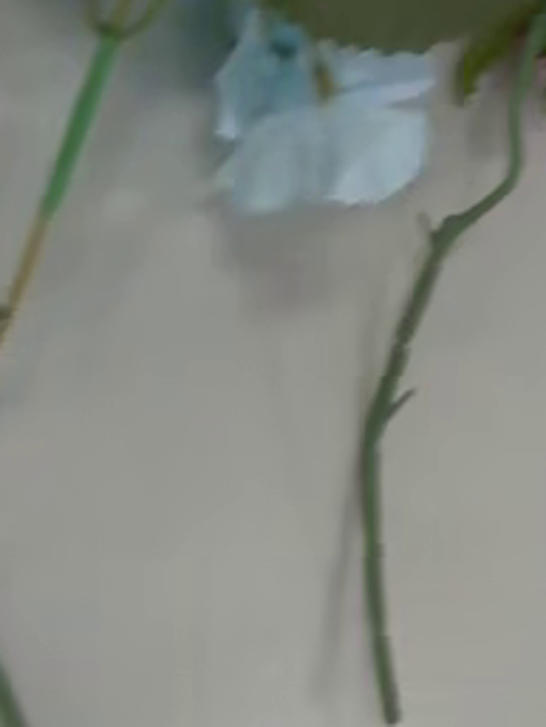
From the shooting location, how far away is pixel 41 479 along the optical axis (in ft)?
0.990

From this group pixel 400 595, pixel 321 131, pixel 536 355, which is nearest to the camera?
pixel 321 131

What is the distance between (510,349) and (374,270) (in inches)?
2.97

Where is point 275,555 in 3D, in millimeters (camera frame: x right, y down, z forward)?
(1, 62, 356)

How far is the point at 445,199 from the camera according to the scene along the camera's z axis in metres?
0.406

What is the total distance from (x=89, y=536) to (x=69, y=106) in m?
0.118

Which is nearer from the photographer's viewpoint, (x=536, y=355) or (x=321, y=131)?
(x=321, y=131)

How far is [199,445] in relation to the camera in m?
0.336

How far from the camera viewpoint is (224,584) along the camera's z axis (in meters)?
0.342

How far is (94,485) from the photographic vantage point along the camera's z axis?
312 mm

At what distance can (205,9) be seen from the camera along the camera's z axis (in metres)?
0.338

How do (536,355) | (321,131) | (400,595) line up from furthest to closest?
(536,355) > (400,595) > (321,131)

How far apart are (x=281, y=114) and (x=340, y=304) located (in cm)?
8.5

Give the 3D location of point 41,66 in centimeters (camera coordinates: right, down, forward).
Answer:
(-6.2, -7.7, 30.5)

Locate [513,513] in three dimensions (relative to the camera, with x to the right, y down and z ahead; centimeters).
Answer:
(9.1, 5.8, 43.2)

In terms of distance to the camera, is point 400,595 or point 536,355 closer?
point 400,595

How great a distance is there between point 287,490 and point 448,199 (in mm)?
120

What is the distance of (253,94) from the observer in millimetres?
314

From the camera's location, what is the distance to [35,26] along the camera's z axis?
0.304 m

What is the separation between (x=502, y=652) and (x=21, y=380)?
231 millimetres

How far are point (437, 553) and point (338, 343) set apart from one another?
90 millimetres

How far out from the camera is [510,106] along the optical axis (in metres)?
0.418
